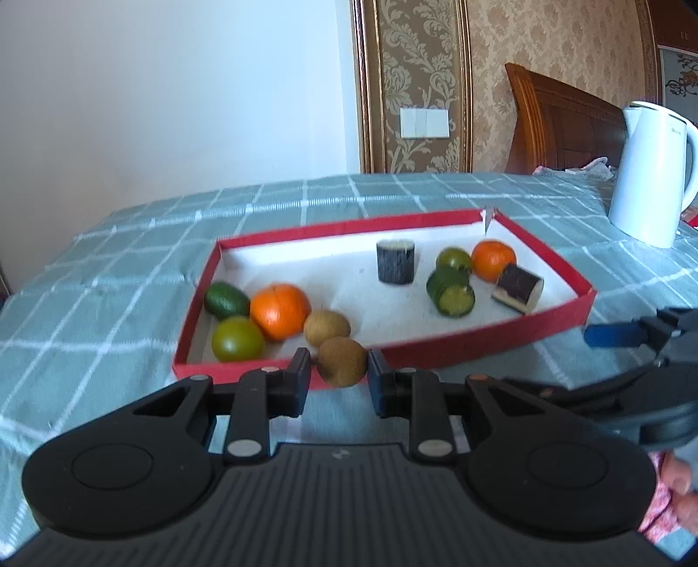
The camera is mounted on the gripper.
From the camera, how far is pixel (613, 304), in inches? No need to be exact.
~9 in.
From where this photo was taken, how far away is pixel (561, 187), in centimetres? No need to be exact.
~60 cm.
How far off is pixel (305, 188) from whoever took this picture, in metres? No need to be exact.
~0.60 m.
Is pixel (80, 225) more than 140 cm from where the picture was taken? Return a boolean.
False
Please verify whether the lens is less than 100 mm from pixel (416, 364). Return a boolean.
False
